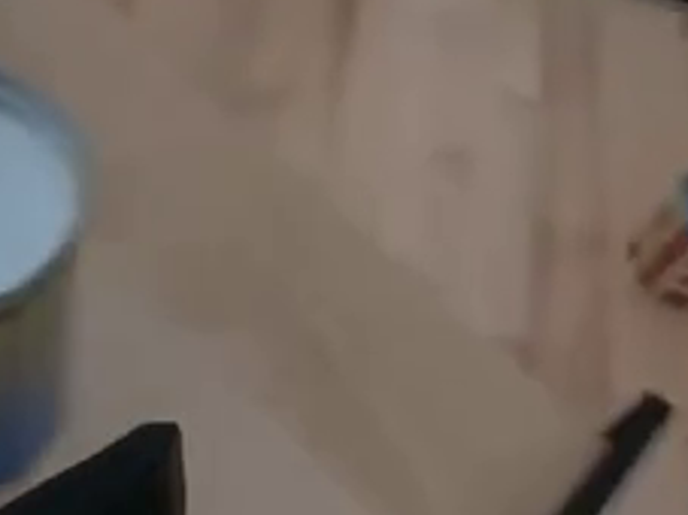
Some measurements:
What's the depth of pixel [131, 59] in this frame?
37.6 centimeters
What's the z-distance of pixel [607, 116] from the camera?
66.2 centimeters
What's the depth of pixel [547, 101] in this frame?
65.3 centimeters
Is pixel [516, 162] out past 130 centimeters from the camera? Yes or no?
No
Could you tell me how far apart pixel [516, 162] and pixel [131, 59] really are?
30.2 centimeters
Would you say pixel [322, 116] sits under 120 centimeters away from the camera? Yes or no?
Yes
